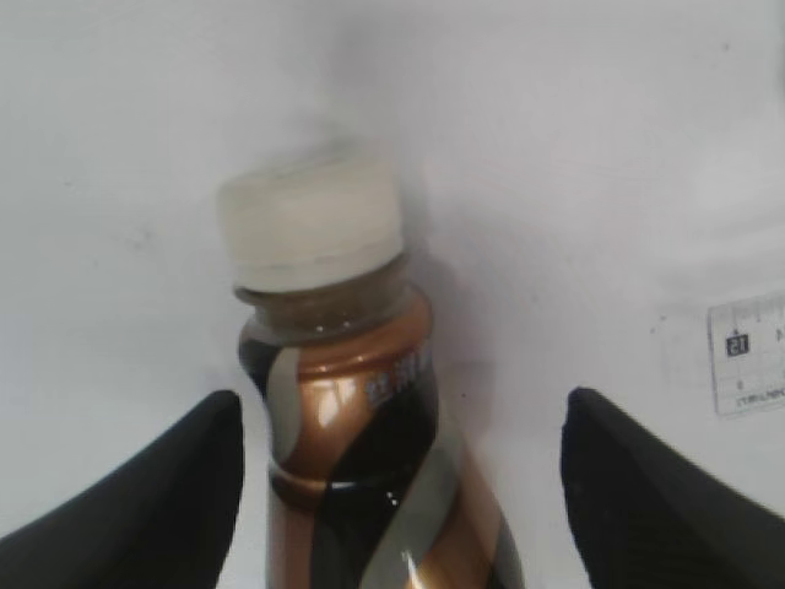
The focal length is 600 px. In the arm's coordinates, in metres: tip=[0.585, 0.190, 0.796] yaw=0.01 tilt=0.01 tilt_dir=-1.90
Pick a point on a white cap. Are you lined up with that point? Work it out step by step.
White cap: pixel (313, 228)
Going straight down, the gripper lands at: (404, 433)
Gap right in the picture ~ -0.016 m
Gap up in the picture ~ 0.045 m
Picture right, in the arm's axes = (cos(yaw), sin(yaw)) = (cos(0.01), sin(0.01)) = (1.000, 0.010)
Picture up, in the arm's axes = (-sin(yaw), cos(yaw)) = (-0.010, 1.000)
Move = gap right * picture right + gap up * picture up = -0.016 * (1.000, 0.010) + 0.045 * (-0.010, 1.000) = (-0.016, 0.045) m
Goal = tip + move = (0.585, 0.190) + (-0.016, 0.045) = (0.569, 0.235) m
Distance to move = sqrt((-0.016)**2 + 0.045**2) = 0.048 m
Lined up (within 0.02 m)? 0.048 >= 0.02, so no
